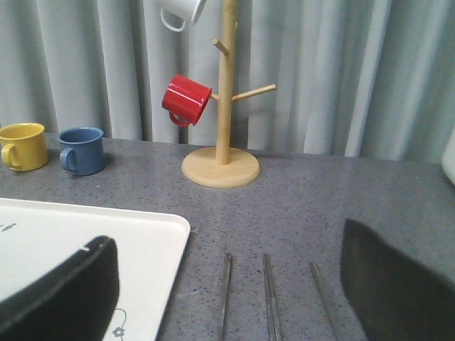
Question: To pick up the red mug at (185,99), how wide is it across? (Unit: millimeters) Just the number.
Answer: 70

